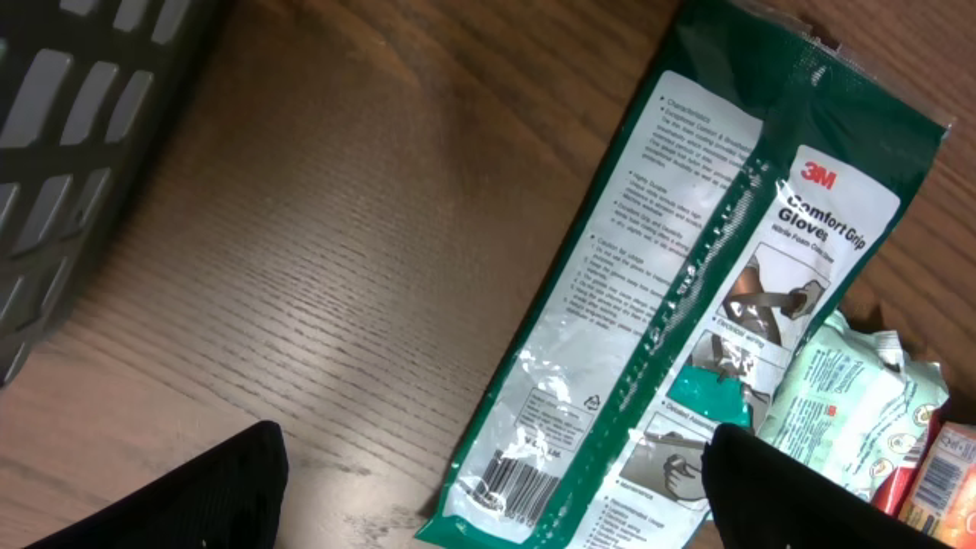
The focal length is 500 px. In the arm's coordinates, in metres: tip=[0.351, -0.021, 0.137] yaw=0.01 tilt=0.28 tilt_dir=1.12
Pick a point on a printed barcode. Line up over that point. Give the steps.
Printed barcode: pixel (516, 488)
Where the gripper would land: (451, 284)
Error right in the image ≈ 0.031 m
Error up in the image ≈ -0.104 m
Image right, in the arm's axes = (cos(yaw), sin(yaw)) = (cos(0.01), sin(0.01)) = (1.000, 0.010)
Image up, in the arm's axes = (-sin(yaw), cos(yaw)) = (-0.010, 1.000)
Move = error right × image right + error up × image up = 0.031 × (1.000, 0.010) + (-0.104) × (-0.010, 1.000) = (0.032, -0.104) m
New position = tip + move = (0.351, -0.021) + (0.032, -0.104) = (0.383, -0.125) m
Distance to move = √(0.032² + (-0.104)²) = 0.109 m
Lined up before moving (within 0.02 m)? 0.109 ≥ 0.02, so no
